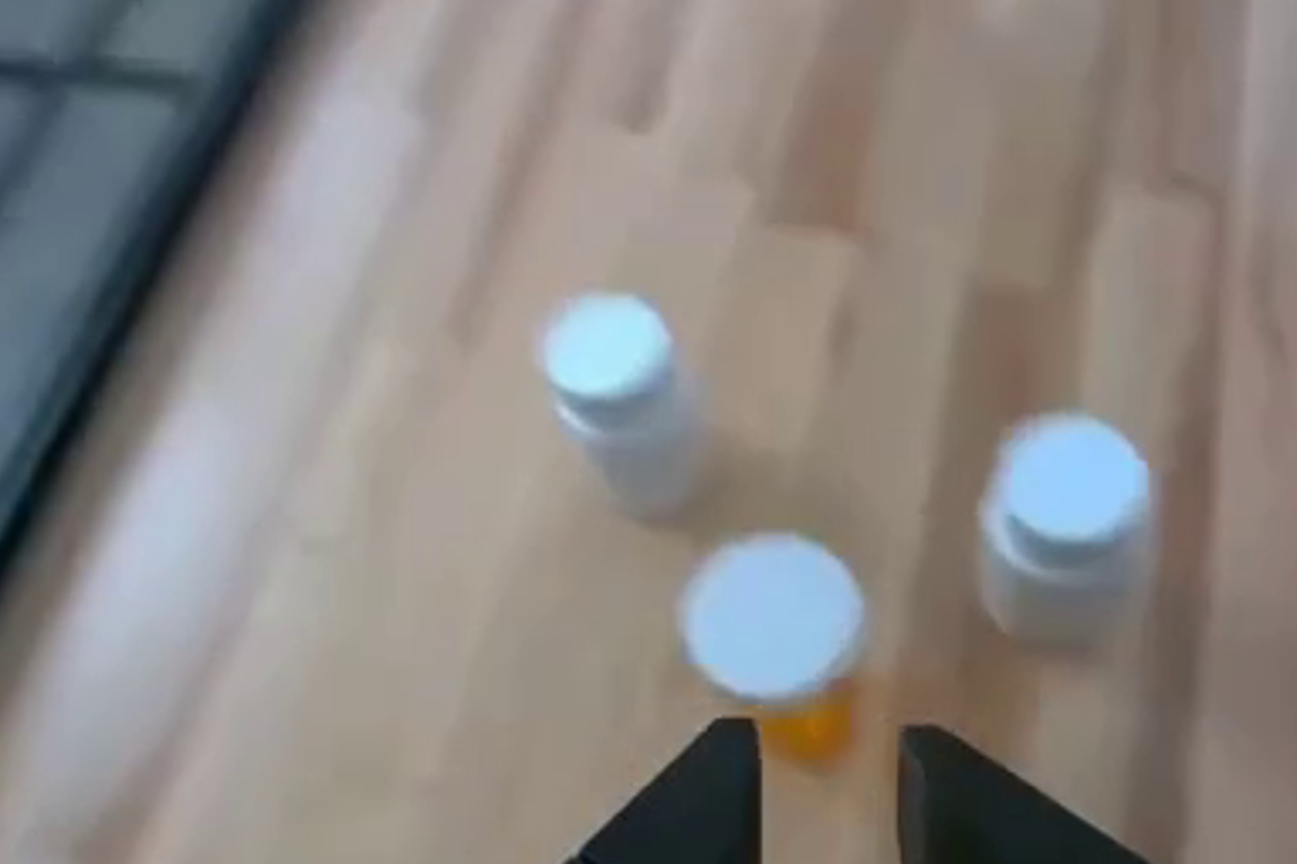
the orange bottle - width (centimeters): 4.4
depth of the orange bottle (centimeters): 27.2
